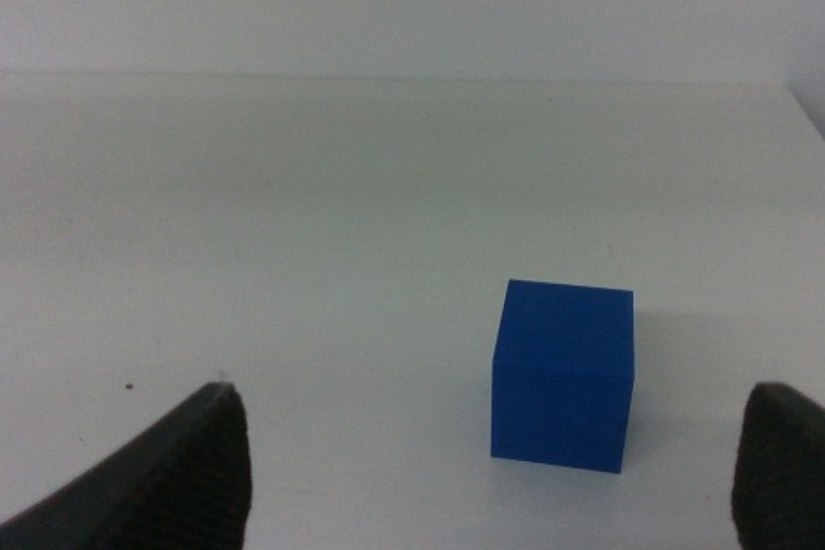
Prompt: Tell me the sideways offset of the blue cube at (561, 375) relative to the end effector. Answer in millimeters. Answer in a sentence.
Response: The left-right offset of the blue cube at (561, 375) with respect to the end effector is 31 millimeters right.

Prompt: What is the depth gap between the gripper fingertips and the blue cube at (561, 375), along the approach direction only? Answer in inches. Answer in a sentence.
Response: Counting only the direction the gripper points, the blue cube at (561, 375) is ahead of the jaw tips by 5.6 inches.

